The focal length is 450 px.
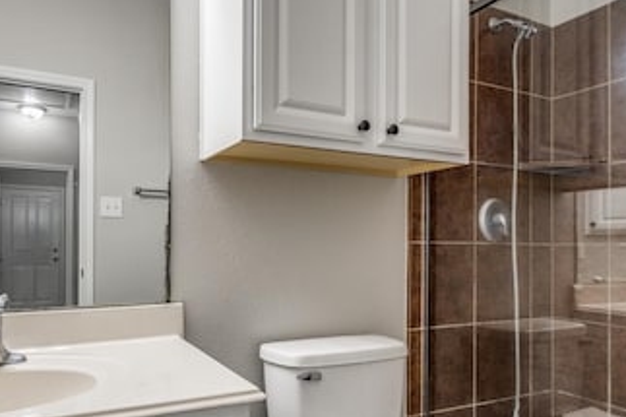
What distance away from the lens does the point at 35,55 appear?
1145 millimetres

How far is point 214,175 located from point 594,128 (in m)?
1.47

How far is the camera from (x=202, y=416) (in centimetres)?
77

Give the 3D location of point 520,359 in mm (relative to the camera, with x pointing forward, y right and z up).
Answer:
(1934, 813, -629)

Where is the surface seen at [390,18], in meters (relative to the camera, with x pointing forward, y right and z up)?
(1.38, 0.20, 0.52)

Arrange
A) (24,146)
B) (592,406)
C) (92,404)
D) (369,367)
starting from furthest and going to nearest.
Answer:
(592,406), (369,367), (24,146), (92,404)

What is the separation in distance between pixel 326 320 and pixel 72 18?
1.19m

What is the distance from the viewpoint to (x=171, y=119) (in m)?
1.31

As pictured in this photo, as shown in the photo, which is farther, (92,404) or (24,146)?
(24,146)

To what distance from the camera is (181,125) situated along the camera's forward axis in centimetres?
133

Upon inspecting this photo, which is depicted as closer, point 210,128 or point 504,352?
point 210,128

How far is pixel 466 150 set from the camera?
1495 millimetres

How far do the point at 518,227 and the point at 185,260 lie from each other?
1.36 m

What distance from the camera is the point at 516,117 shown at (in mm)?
2000

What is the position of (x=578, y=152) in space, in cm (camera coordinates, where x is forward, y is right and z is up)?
(197, 100, 20)

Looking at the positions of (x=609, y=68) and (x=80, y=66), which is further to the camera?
(x=609, y=68)

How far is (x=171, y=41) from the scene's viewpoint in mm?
1337

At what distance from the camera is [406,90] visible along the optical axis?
1.40m

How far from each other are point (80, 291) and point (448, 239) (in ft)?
4.37

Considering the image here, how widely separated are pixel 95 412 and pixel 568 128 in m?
1.98

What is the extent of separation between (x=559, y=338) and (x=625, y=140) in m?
0.79

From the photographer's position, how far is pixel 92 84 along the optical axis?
1.22m

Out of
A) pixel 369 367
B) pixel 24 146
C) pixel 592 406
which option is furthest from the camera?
pixel 592 406
